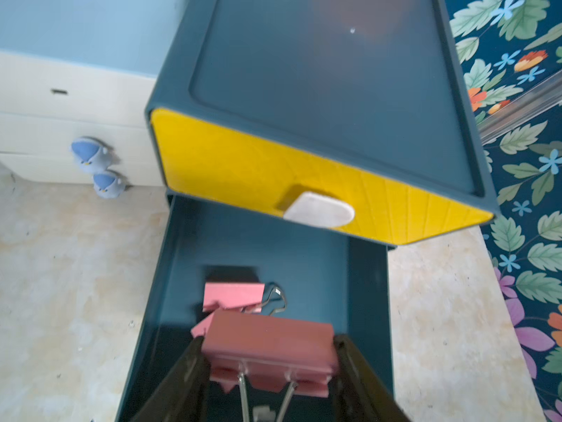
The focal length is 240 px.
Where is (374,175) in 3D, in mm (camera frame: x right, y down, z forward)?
(45, -16, 115)

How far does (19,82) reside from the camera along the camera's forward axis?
5.97 inches

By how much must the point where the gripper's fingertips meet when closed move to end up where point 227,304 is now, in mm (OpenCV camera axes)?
(-44, 24, 104)

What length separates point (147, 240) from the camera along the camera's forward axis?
27.4 centimetres

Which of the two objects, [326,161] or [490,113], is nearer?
[326,161]

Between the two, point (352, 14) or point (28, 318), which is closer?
point (352, 14)

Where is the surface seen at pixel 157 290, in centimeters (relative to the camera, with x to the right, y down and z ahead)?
(-9.2, 5.5, 17.1)

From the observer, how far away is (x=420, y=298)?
1.248ft

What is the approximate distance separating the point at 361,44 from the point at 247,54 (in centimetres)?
7.9

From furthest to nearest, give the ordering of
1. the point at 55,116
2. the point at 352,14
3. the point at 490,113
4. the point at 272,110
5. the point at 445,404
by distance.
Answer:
1. the point at 490,113
2. the point at 445,404
3. the point at 55,116
4. the point at 352,14
5. the point at 272,110

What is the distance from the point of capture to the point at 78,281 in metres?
0.240

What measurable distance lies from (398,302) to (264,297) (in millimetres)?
249

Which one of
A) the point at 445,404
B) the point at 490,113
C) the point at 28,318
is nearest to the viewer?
the point at 28,318

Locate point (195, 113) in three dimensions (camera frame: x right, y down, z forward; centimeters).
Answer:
(-3.4, -3.6, 9.1)

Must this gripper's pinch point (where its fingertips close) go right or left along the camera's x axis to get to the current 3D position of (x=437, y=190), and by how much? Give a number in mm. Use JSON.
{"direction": "right", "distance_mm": 82}

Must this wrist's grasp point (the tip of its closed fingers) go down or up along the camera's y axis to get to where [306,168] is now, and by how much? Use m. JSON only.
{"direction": "up", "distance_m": 0.070}

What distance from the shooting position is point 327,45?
0.137m

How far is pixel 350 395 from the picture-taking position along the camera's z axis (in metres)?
0.077

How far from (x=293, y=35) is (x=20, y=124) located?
223 mm

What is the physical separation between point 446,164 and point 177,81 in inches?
5.67

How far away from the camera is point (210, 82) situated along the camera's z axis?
3.97 inches

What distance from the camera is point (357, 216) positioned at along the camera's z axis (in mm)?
153

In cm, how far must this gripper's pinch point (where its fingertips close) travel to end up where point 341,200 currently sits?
8.0

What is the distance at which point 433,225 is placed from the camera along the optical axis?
153 mm

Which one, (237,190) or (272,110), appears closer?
(272,110)

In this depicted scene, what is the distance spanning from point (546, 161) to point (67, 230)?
2.469ft

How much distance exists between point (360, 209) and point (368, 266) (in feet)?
0.331
